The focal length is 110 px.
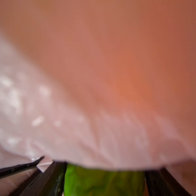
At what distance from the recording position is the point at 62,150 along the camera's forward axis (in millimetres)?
96

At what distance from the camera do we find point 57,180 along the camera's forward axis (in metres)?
0.079

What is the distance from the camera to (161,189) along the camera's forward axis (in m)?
0.065

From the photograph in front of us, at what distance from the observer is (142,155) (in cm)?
8.2

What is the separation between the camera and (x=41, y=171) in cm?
14.3

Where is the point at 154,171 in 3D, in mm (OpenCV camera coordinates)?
(39, 47, 73)

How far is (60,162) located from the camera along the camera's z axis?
85mm

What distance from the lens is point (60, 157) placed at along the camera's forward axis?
0.095 m

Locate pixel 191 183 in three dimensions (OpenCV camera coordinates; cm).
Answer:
(8.3, 7.1, 9.3)

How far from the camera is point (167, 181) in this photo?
0.061 m
